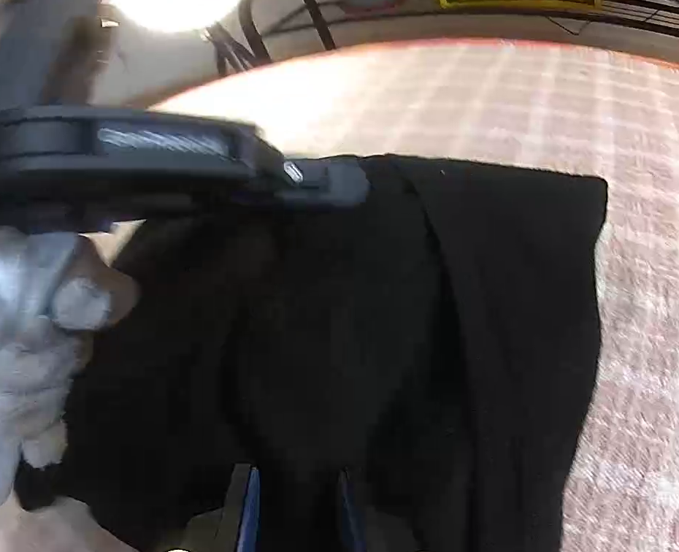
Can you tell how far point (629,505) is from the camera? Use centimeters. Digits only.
11.7
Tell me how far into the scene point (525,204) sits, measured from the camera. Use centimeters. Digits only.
18.5
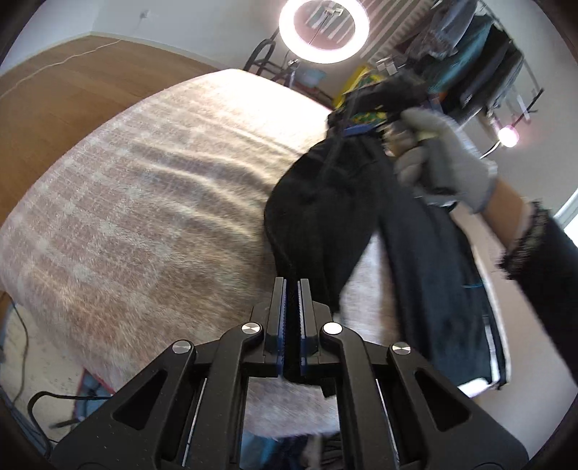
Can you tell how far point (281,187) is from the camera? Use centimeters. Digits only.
22.3
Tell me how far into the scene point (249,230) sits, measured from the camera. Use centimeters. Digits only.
18.0
